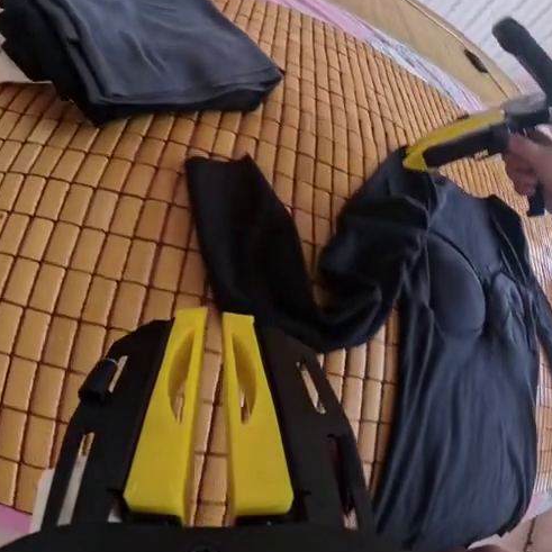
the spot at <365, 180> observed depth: 46.1 cm.
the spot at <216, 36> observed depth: 36.4 cm.
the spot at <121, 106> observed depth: 28.5 cm.
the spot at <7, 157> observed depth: 25.6 cm.
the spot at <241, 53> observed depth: 37.7 cm.
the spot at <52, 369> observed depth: 22.0 cm.
